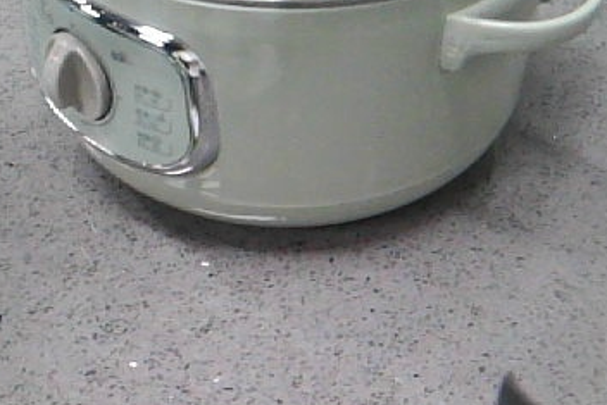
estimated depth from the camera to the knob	0.354m
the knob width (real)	0.036m
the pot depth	0.335m
